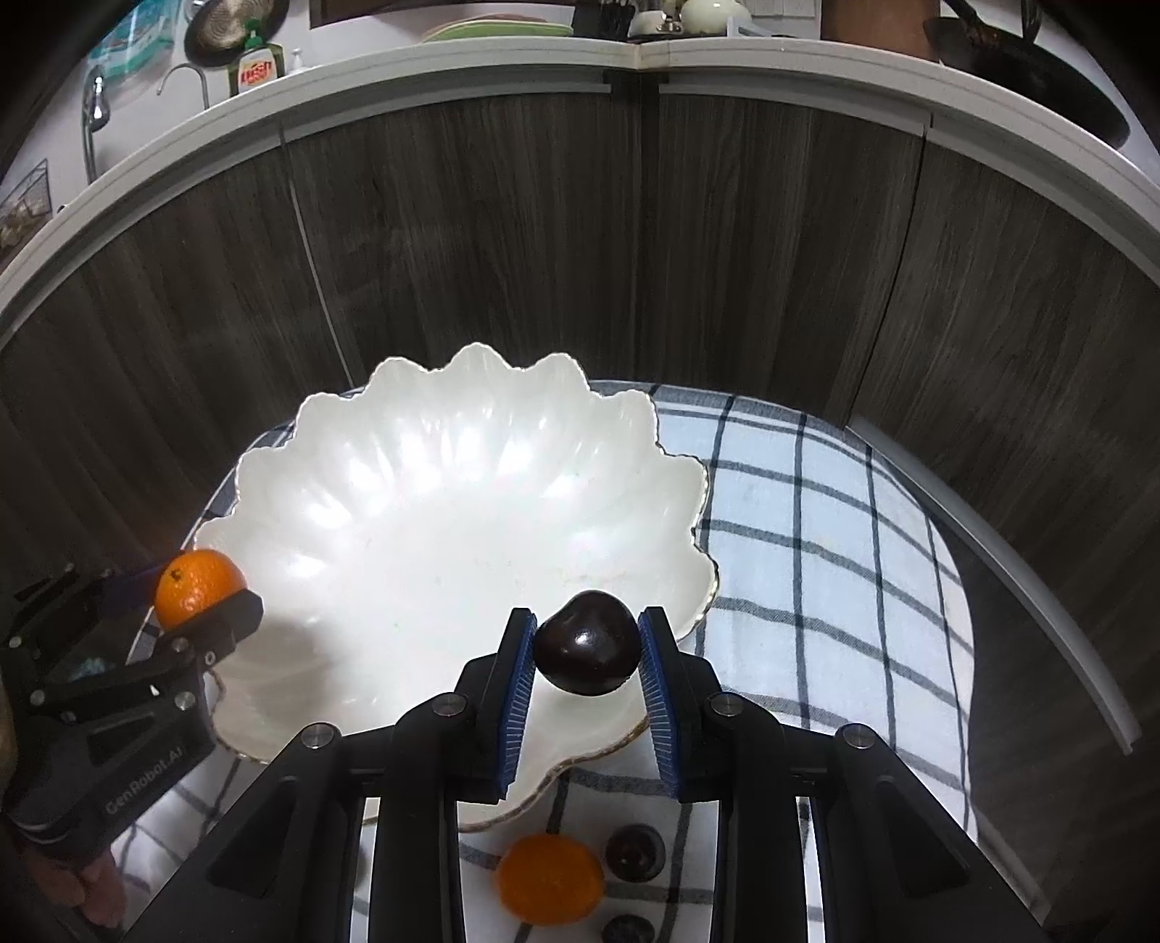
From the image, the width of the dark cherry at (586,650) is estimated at 27 millimetres.
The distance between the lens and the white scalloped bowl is 283 millimetres.
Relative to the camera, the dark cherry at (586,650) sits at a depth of 105 millimetres.
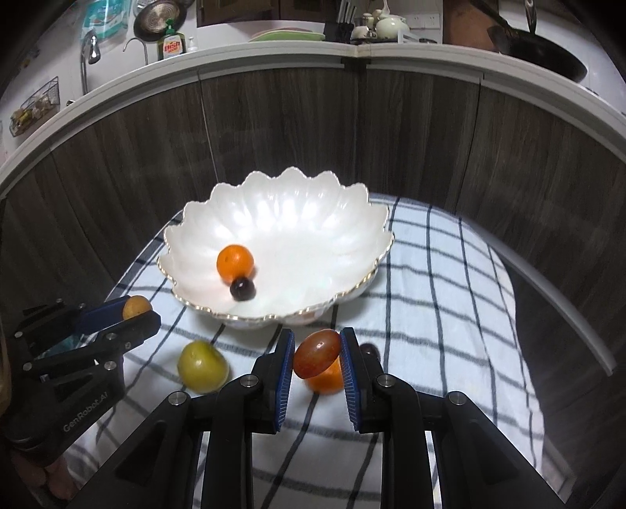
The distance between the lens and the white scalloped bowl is 346 millimetres.
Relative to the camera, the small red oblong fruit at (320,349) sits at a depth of 107 millimetres.
